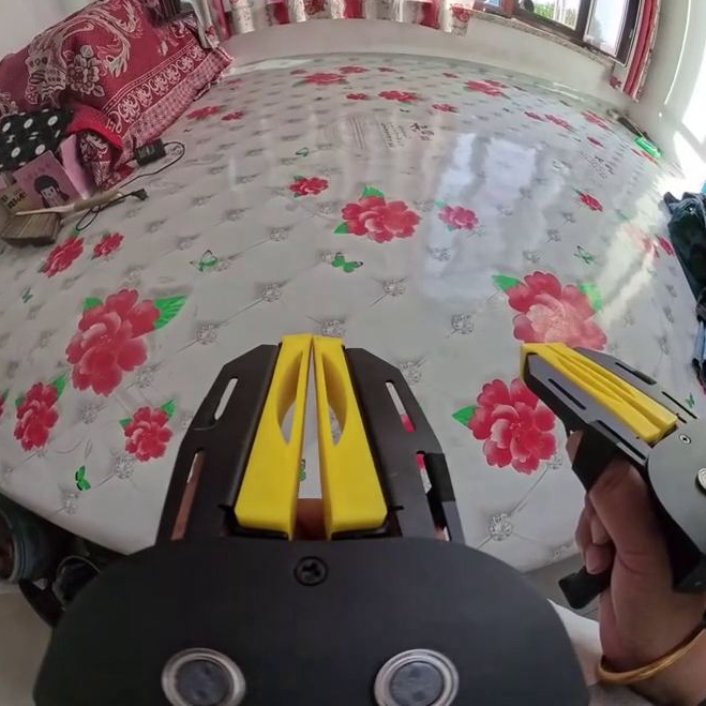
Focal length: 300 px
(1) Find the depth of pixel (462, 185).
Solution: 25.0 inches
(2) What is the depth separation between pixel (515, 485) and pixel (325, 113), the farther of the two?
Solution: 18.9 inches
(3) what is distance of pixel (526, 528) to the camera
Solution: 12.7 inches
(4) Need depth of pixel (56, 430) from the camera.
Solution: 13.5 inches
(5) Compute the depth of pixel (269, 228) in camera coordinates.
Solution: 21.6 inches
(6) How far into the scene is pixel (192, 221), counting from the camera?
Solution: 22.2 inches
